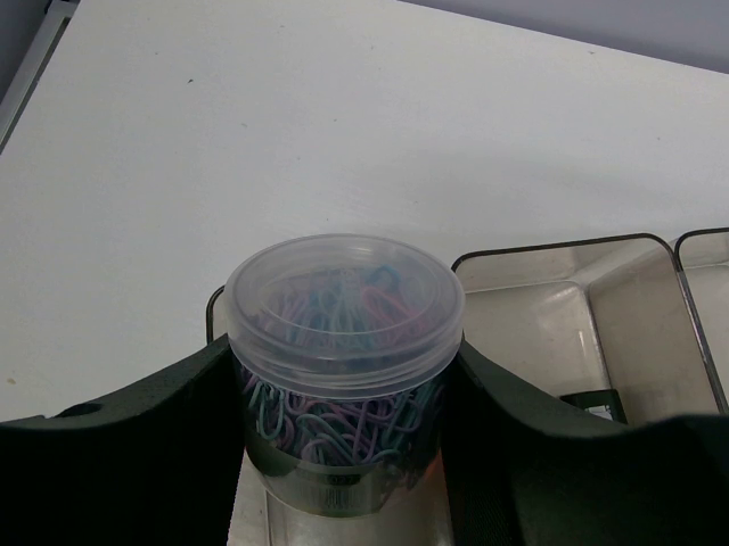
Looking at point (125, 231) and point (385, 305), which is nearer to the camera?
point (385, 305)

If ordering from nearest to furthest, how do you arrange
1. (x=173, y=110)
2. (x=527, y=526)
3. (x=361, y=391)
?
(x=527, y=526) < (x=361, y=391) < (x=173, y=110)

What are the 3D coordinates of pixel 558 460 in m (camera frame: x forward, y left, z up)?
(0.048, -0.021, -0.020)

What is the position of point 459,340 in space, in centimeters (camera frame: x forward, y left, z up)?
(12.6, -2.7, -1.8)

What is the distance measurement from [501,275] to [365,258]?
0.302 feet

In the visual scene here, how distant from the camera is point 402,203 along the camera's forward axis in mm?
217

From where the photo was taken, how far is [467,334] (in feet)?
0.660

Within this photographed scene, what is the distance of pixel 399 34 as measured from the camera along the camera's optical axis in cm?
24.2

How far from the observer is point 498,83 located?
235 mm

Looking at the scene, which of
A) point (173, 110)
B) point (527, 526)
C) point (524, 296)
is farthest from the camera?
point (173, 110)

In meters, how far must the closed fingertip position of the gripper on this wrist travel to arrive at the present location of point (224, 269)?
0.085

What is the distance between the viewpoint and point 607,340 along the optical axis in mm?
201

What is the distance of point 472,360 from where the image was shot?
0.108 m

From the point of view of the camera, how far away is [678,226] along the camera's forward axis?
21.7cm

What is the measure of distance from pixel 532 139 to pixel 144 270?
0.202 m

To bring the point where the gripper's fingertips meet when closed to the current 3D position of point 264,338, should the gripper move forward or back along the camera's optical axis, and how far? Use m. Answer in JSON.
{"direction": "back", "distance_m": 0.044}

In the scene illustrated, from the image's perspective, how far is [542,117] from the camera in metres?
0.231

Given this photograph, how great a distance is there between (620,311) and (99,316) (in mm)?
239

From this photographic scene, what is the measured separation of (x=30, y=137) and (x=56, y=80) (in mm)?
35

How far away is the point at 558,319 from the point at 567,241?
0.127 ft

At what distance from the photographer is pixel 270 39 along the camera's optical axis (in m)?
0.240

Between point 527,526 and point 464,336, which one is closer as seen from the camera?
point 527,526

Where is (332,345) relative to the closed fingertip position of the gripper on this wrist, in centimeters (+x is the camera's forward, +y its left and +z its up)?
(-4.7, 0.1, 0.2)

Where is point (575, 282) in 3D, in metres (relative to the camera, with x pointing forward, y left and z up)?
(0.208, -0.100, -0.003)

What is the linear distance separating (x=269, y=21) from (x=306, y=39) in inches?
0.95

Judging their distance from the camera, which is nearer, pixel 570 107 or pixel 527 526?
pixel 527 526

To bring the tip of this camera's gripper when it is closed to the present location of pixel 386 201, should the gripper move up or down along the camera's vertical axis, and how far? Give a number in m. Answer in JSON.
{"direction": "up", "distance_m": 0.054}
